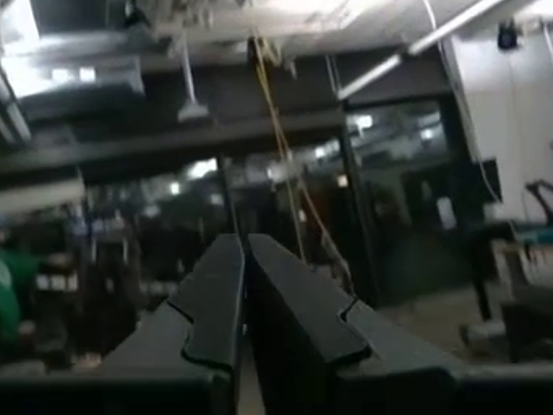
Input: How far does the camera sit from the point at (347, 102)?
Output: About 536.4 centimeters.
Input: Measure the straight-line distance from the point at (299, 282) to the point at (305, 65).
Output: About 546.5 centimeters.
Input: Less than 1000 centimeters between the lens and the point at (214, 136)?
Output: Yes.
